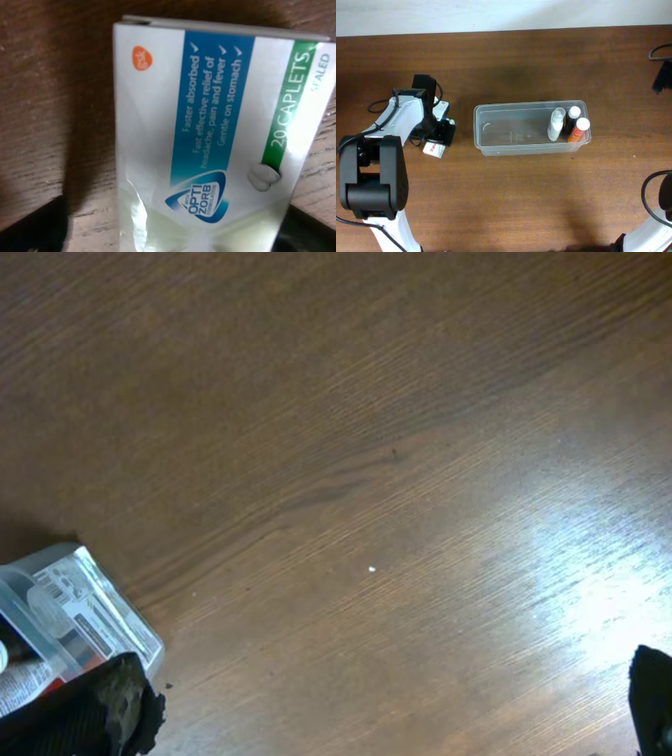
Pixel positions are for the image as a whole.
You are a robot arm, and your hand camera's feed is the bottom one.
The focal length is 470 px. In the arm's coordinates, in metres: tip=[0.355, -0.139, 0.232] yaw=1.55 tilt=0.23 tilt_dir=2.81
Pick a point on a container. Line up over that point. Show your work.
Container: pixel (59, 597)
Where the gripper would land: (348, 486)
Offset right in the image ≈ -0.173 m
Offset up in the image ≈ -0.056 m
Image right, in the arm's axes = (cos(yaw), sin(yaw)) = (cos(1.55), sin(1.55)) = (0.021, 1.000)
Image up, in the arm's axes = (-sin(yaw), cos(yaw)) = (-1.000, 0.021)
Move = offset right · image right + offset up · image up = -0.173 · (0.021, 1.000) + (-0.056) · (-1.000, 0.021) = (0.052, -0.174) m
Target = tip + move = (0.355, -0.139) + (0.052, -0.174) = (0.407, -0.313) m
Distance to move = √(0.052² + (-0.174)²) = 0.182 m
Lined up before the move (within 0.02 m)? 0.182 ≥ 0.02, so no
